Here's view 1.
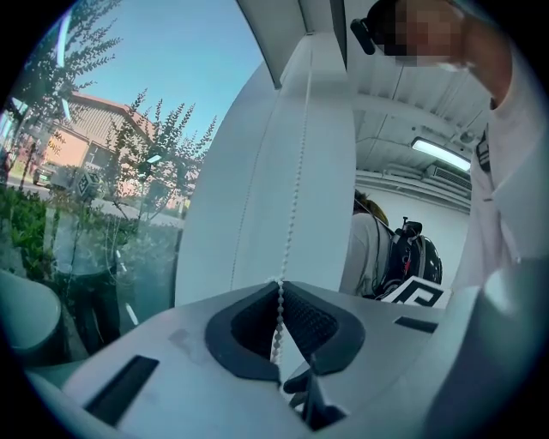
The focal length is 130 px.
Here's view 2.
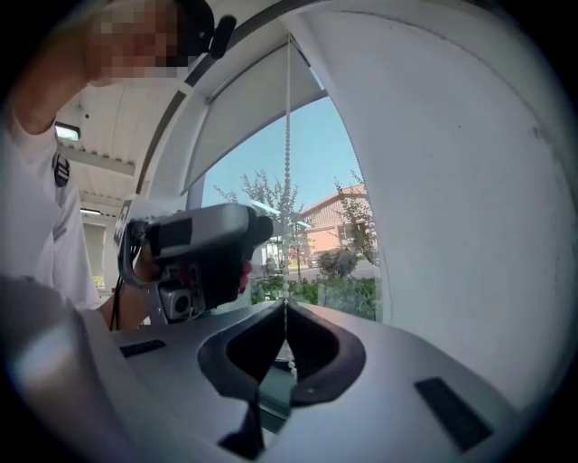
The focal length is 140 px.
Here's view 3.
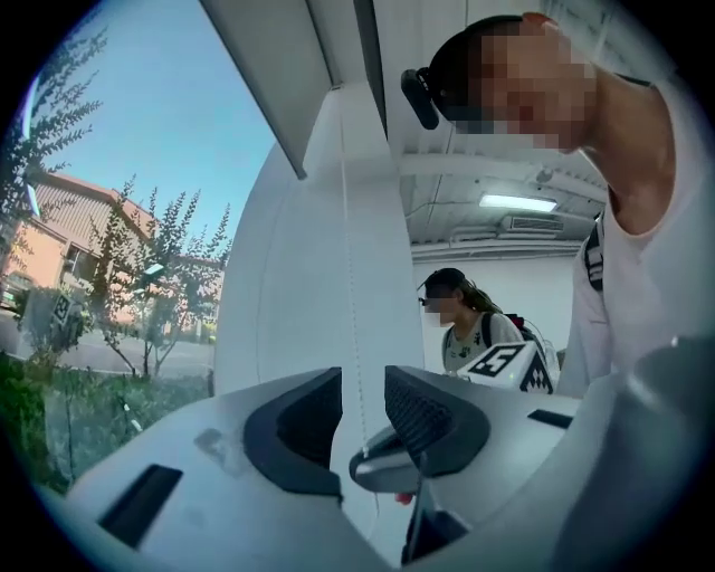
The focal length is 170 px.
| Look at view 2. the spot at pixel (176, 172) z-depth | 588 millimetres |
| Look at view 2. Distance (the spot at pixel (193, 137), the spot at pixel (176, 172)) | 304 millimetres |
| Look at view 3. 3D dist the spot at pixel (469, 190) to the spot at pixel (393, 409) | 2361 millimetres |
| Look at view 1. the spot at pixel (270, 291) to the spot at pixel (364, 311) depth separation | 35 millimetres |
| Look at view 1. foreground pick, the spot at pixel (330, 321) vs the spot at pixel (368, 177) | the spot at pixel (330, 321) |
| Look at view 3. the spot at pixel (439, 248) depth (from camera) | 2313 millimetres |
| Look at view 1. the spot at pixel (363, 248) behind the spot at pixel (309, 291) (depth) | 349 millimetres |
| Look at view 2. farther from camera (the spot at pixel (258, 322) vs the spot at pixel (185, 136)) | the spot at pixel (185, 136) |
